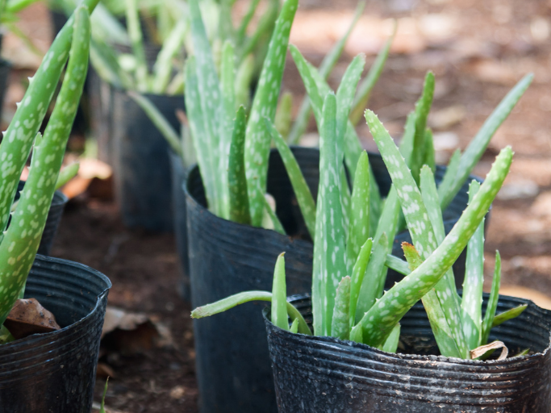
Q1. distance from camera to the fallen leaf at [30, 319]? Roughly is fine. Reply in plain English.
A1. Along the camera's viewing axis, the fallen leaf at [30, 319] is 0.58 m out.

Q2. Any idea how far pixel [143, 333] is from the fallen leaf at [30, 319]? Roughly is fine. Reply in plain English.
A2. Between pixel [143, 333] and the fallen leaf at [30, 319], the distance is 0.29 m.

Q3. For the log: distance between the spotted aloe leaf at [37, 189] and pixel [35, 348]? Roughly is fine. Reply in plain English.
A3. The straight-line distance between the spotted aloe leaf at [37, 189] and pixel [35, 348] is 0.08 m.

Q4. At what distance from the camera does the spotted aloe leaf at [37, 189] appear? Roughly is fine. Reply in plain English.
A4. The distance from the camera to the spotted aloe leaf at [37, 189] is 0.52 m.

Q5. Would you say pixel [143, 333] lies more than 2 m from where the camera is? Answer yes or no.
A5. No.

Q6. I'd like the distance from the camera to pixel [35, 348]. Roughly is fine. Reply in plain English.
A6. The distance from the camera to pixel [35, 348] is 0.53 m.

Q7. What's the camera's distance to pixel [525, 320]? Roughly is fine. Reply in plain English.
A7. Relative to the camera, pixel [525, 320] sits at a depth of 0.59 m.

